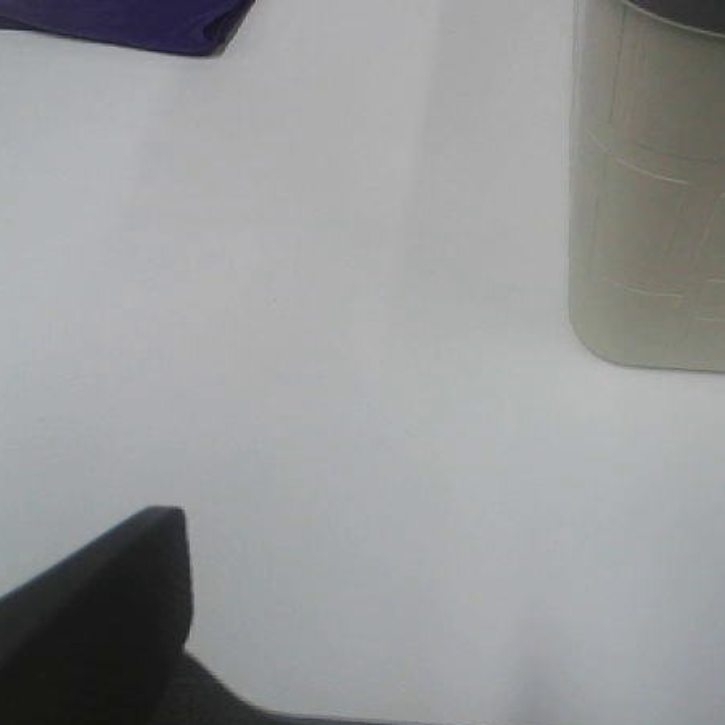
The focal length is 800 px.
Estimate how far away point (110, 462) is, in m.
0.36
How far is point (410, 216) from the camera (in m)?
0.45
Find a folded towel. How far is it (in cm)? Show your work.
Position in the image: (114, 24)
Edges: (4, 28), (237, 28)
Size in the image = 237 - 4 = 233 px
Actual size: about 15.1 cm
Distance from the camera = focal length * actual size / size in the image = 800 * 15.1 / 233 = 51.8 cm
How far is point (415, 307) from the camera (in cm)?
41.1
